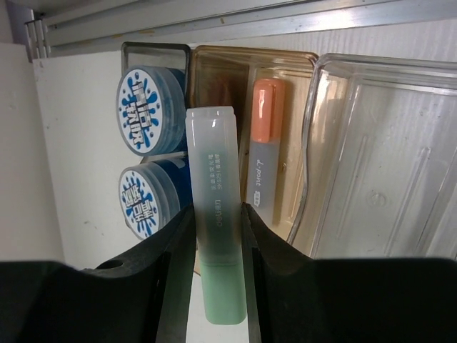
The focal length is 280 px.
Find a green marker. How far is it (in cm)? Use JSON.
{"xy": [210, 125], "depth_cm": 12.5}
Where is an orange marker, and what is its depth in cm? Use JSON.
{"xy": [268, 89], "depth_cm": 19.3}
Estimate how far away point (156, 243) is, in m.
0.093
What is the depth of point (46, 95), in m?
0.473
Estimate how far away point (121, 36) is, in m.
0.345
